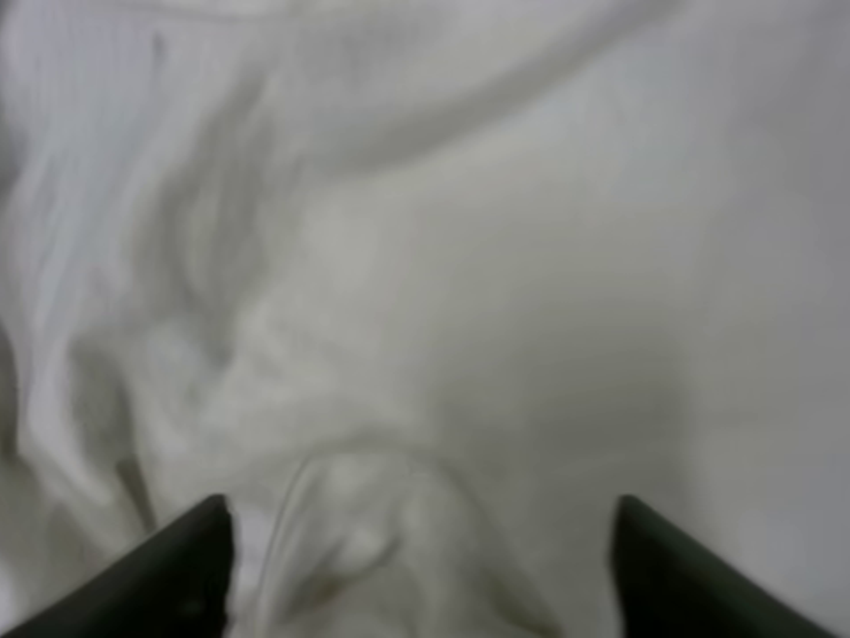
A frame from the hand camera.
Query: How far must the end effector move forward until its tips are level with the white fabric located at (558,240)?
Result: ~81 millimeters
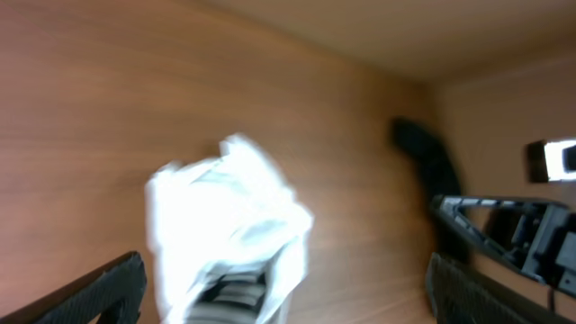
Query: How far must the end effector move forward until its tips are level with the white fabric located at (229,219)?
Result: ~243 millimeters
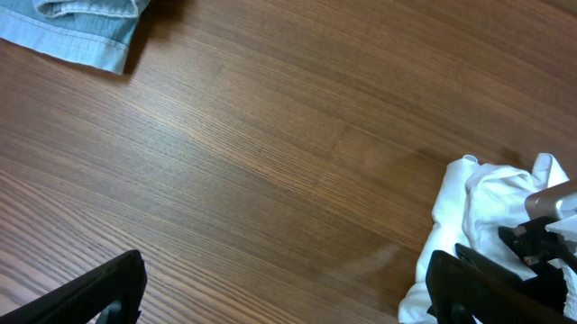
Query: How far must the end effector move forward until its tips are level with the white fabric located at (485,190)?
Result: ~180 millimeters
